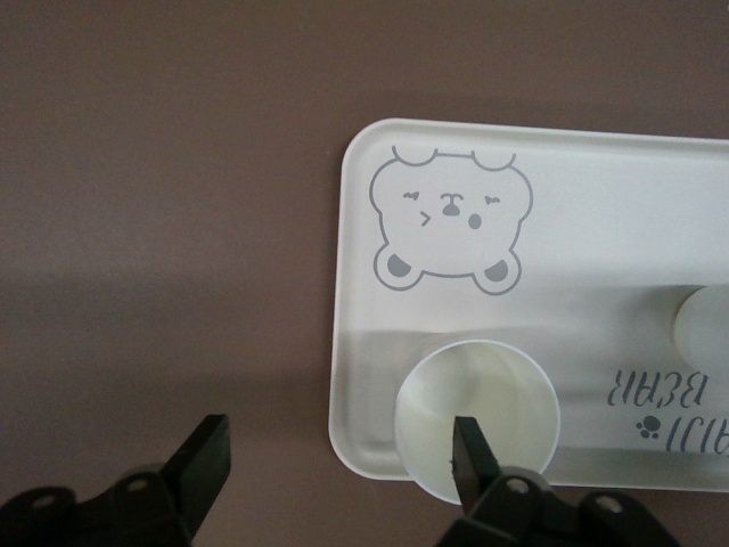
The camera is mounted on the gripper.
**Please estimate how far the tray near (592, 206) lies ahead of the gripper tips along its pointing axis. Use inches.**
Roughly 5 inches ahead of the tips.

**how much sideways and how much vertical for the gripper to target the tray near (592, 206)
Use inches.**
Correction is 6 inches right and 4 inches up.

